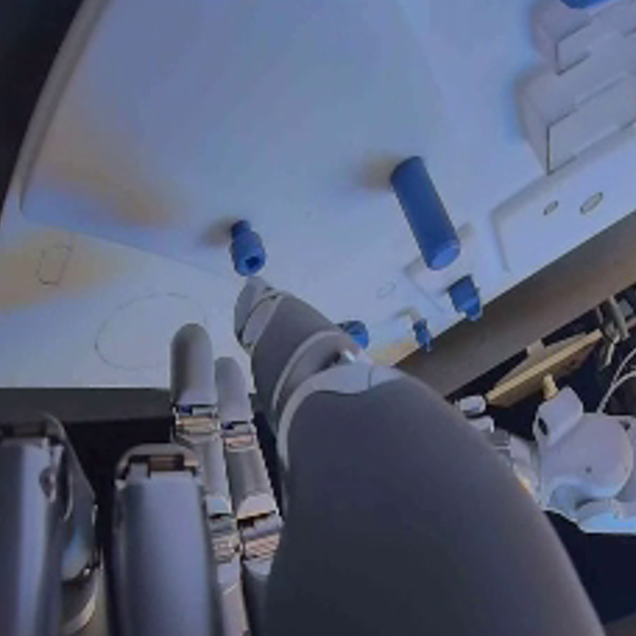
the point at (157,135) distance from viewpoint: 10.6 cm
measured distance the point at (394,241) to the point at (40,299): 18.4 cm
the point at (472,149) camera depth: 17.9 cm
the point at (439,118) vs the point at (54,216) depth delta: 3.8 cm
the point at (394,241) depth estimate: 22.1 cm
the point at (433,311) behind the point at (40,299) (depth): 19.9 cm
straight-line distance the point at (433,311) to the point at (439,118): 21.2 cm
